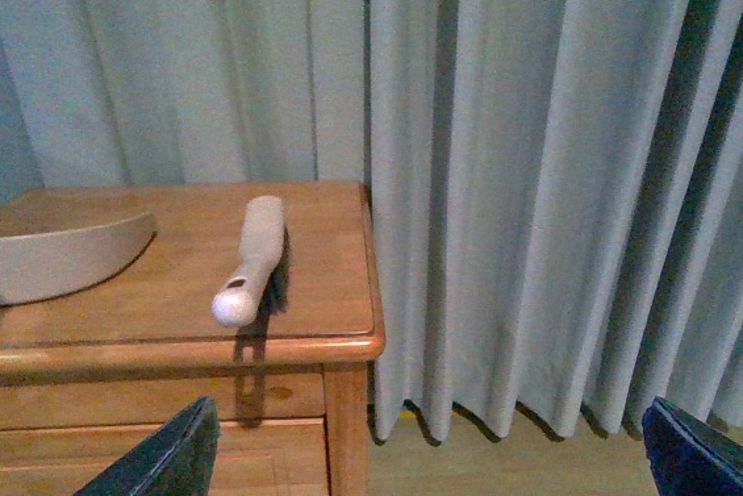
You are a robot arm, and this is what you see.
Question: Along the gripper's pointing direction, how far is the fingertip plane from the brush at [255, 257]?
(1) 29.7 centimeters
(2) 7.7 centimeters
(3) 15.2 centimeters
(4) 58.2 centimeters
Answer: 1

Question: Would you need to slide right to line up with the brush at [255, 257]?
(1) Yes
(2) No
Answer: 2

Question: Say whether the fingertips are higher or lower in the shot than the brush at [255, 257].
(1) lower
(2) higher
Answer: 1

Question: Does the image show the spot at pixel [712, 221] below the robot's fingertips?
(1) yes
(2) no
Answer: 2

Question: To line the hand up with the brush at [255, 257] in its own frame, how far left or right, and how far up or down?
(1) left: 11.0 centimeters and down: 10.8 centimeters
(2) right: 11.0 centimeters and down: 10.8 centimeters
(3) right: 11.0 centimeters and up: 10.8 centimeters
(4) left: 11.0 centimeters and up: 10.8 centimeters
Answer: 1

